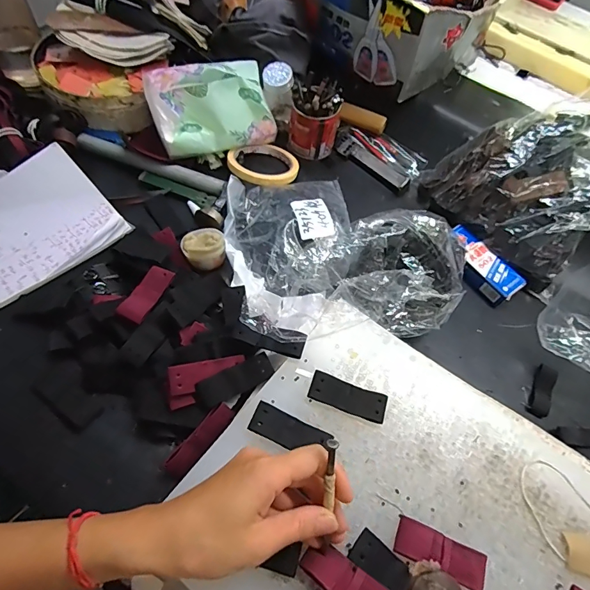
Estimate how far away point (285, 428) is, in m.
0.325
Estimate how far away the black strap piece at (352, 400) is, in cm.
34.4
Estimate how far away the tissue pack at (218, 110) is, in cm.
50.9
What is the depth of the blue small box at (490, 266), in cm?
48.0
